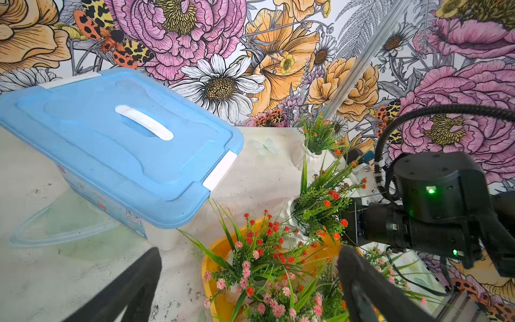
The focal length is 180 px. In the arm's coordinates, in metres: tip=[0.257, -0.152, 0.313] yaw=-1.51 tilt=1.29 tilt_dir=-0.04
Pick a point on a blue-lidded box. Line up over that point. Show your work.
Blue-lidded box: pixel (142, 151)
Where the gripper would land: (208, 305)
Error right in the image ≈ -0.132 m
Error up in the image ≈ 0.173 m
Image right, in the arm's axes = (cos(yaw), sin(yaw)) = (cos(-1.51), sin(-1.51)) = (0.061, -0.998)
Image up, in the arm's axes = (-sin(yaw), cos(yaw)) = (0.998, 0.061)
Move = error right * image right + error up * image up = -0.132 * (0.061, -0.998) + 0.173 * (0.998, 0.061) = (0.165, 0.142) m
Target = tip + move = (0.257, -0.152) + (0.165, 0.142) = (0.422, -0.010) m
Distance to move = sqrt(0.165^2 + 0.142^2) = 0.218 m
Lined up before moving (within 0.02 m)? 0.218 >= 0.02, so no
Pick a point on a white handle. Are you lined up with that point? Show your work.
White handle: pixel (126, 111)
Where the gripper would land: (208, 305)
Error right in the image ≈ -0.189 m
Error up in the image ≈ 0.250 m
Image right, in the arm's axes = (cos(yaw), sin(yaw)) = (cos(-1.51), sin(-1.51)) = (0.061, -0.998)
Image up, in the arm's axes = (-sin(yaw), cos(yaw)) = (0.998, 0.061)
Move = error right * image right + error up * image up = -0.189 * (0.061, -0.998) + 0.250 * (0.998, 0.061) = (0.238, 0.204) m
Target = tip + move = (0.257, -0.152) + (0.238, 0.204) = (0.495, 0.052) m
Distance to move = sqrt(0.238^2 + 0.204^2) = 0.313 m
Lined up (within 0.02 m)? 0.313 >= 0.02, so no
